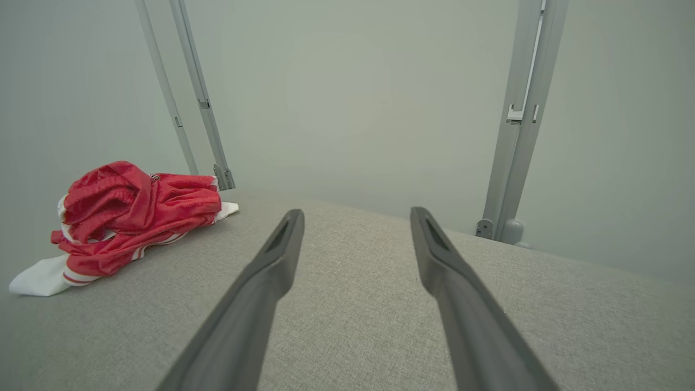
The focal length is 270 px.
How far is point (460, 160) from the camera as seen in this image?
24.06 inches

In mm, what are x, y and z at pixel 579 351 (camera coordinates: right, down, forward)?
(193, 130, 214)

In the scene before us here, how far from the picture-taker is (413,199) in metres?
0.71

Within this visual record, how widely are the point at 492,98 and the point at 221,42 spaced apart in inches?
31.86

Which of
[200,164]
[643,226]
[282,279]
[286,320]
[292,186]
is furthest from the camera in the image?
[200,164]

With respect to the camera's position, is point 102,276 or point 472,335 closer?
point 472,335

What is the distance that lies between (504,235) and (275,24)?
0.80 m

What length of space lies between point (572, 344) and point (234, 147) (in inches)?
41.89

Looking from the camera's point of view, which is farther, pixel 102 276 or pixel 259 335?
pixel 102 276

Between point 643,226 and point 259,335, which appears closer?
point 259,335

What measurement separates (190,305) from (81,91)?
2.587ft

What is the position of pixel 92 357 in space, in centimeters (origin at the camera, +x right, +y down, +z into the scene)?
(-24.5, 15.6, 24.4)

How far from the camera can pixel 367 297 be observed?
10.95 inches

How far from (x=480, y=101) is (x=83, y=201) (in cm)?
67.9

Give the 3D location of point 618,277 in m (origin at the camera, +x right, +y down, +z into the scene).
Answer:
(0.309, 0.094, 0.292)

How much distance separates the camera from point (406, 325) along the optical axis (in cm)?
24.7

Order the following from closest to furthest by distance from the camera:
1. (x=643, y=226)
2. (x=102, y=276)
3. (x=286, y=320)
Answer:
(x=286, y=320)
(x=102, y=276)
(x=643, y=226)

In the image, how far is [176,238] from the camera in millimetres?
403

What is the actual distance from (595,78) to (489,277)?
0.43m

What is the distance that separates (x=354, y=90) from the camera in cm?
67.7

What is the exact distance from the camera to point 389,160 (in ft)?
2.32

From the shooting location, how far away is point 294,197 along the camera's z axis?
0.52 m

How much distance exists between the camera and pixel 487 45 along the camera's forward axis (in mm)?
499
